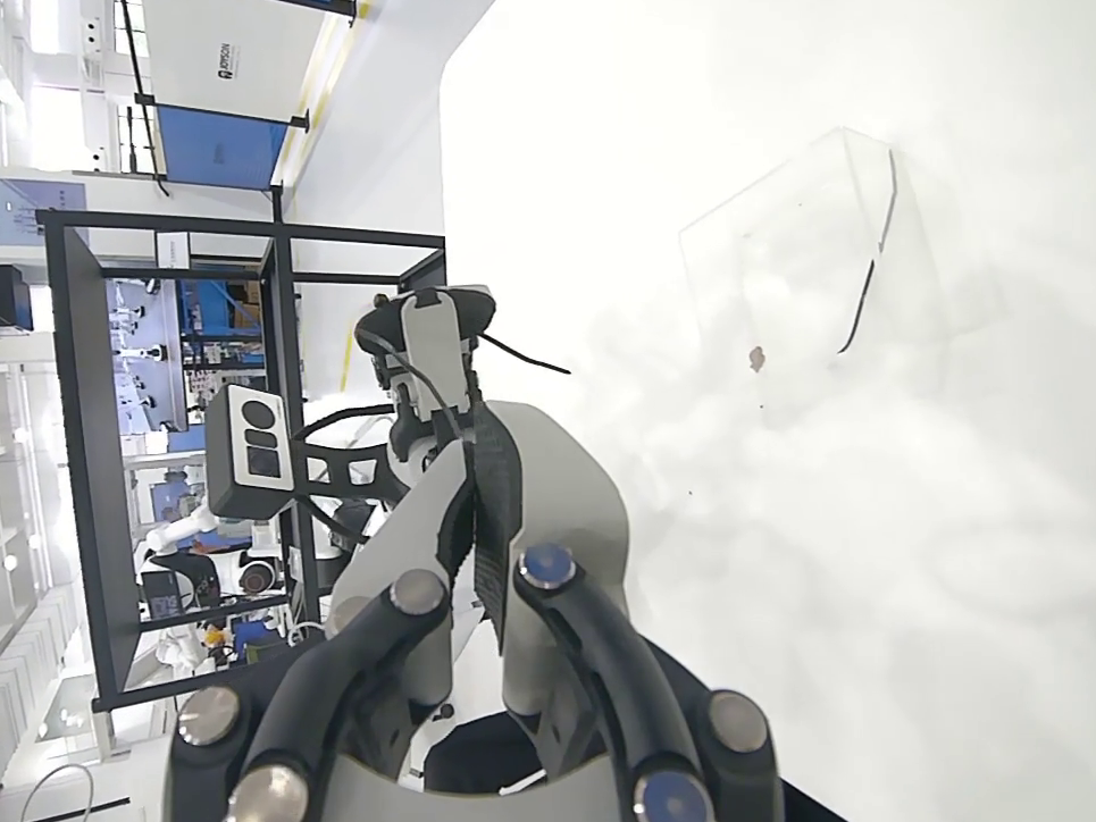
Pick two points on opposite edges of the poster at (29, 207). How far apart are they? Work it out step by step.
True size ≈ 43.0 cm
Edges: (29, 179), (29, 244)
Size in the image = 244 - 179 = 65 px
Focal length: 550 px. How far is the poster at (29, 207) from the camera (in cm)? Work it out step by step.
Distance = focal length * true size / size in the image = 550 * 43.0 / 65 = 363.8 cm
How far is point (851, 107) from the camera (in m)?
0.247
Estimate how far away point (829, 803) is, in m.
0.277
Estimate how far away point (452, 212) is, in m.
0.654
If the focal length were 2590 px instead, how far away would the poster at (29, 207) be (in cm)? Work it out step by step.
Distance = focal length * true size / size in the image = 2590 * 43.0 / 65 = 1713.4 cm
